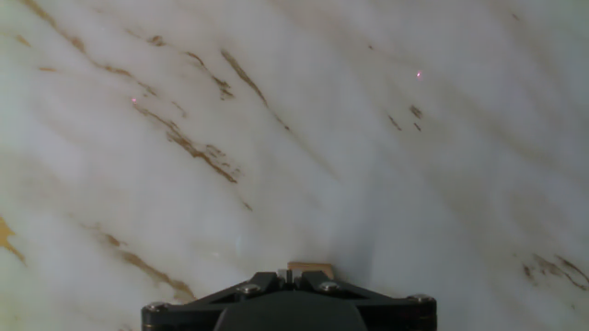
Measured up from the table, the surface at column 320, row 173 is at 0.0 inches.
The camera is 11.3 inches above the table.
